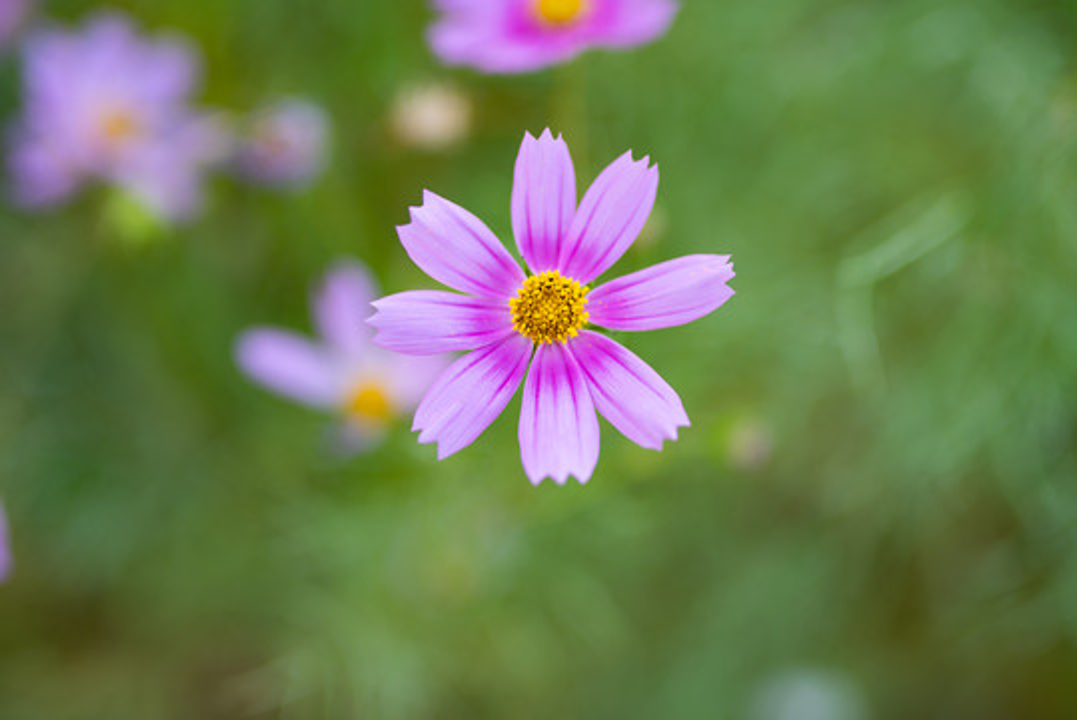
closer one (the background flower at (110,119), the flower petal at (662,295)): The flower petal.
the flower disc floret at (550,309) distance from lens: 29.1 centimeters.
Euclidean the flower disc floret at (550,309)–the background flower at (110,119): 23.8 centimeters.
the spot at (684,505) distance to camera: 51.6 centimeters.
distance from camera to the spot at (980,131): 48.8 centimeters.
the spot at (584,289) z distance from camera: 29.3 centimeters.
